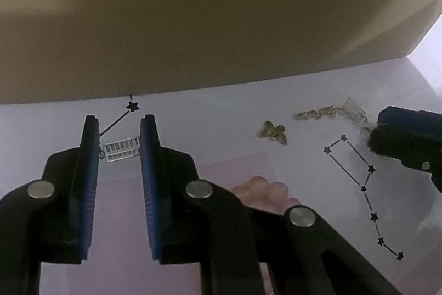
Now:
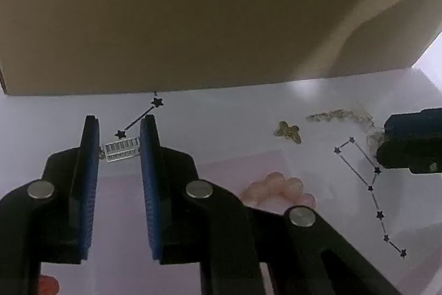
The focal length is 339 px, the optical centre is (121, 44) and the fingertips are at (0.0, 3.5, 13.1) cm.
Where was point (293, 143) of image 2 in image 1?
[279, 144]
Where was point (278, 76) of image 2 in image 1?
[262, 73]
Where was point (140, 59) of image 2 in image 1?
[108, 63]
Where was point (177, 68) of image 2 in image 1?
[152, 70]
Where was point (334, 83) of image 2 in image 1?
[325, 77]
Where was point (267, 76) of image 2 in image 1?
[250, 74]
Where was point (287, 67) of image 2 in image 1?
[271, 64]
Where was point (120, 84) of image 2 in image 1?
[94, 90]
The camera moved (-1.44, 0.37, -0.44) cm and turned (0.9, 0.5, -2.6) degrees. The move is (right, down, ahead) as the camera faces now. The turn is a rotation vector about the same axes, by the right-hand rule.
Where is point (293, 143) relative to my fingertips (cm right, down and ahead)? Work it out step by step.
In image 1: (279, 144)
Lens distortion: too large to triangulate
Depth by eye ≈ 15.2 cm
Right of the camera ≈ 8.8 cm
Down from the camera ≈ 5.0 cm
Offset = (right, down, depth) - fingertips = (8.8, 5.0, 15.2) - (0.0, 3.5, 13.1) = (8.8, 1.5, 2.1) cm
Between the fingers? no
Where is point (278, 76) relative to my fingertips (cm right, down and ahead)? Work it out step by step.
In image 1: (262, 73)
Lens distortion: too large to triangulate
Depth by eye ≈ 17.2 cm
Right of the camera ≈ 8.7 cm
Down from the camera ≈ 1.8 cm
Offset = (right, down, depth) - fingertips = (8.7, 1.8, 17.2) - (0.0, 3.5, 13.1) = (8.7, -1.7, 4.1) cm
Between the fingers? no
